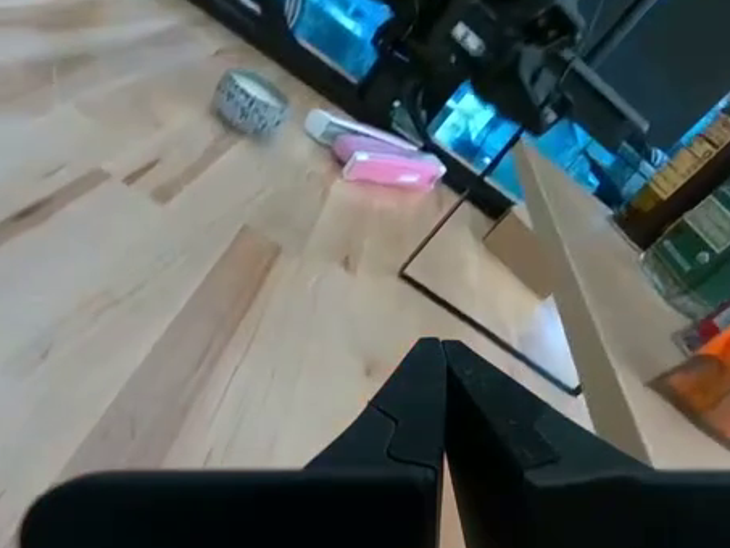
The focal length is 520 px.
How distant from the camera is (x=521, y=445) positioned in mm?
62

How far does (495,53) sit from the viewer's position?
1.525 ft

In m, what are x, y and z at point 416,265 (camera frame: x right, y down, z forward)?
(0.047, -0.008, 0.471)

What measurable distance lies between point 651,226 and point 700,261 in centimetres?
6.1

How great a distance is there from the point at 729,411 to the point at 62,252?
275mm

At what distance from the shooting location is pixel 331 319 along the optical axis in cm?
33.9

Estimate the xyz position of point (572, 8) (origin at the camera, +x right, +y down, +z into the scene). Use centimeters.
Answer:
(19.2, -24.5, 46.8)

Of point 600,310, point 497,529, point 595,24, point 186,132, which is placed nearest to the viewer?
point 497,529

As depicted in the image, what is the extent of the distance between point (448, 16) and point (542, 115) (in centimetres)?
12.2

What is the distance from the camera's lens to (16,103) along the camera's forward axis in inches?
12.25

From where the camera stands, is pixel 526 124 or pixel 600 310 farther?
pixel 526 124

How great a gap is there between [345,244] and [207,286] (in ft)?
0.49

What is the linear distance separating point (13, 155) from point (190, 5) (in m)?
0.42

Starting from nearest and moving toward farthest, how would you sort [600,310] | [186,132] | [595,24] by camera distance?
[600,310] → [186,132] → [595,24]

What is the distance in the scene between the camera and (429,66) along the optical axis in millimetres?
638

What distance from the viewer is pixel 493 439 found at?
0.217 ft

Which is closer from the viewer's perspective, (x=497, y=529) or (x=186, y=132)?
(x=497, y=529)

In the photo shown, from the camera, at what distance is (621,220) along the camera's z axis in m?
0.32

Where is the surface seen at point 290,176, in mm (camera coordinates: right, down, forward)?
(-62, -83, 451)

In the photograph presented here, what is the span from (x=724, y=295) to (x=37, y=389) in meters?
0.30

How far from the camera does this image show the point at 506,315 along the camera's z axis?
20.04 inches

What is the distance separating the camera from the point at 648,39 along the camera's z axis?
9.720 ft

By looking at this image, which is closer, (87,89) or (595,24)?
(87,89)
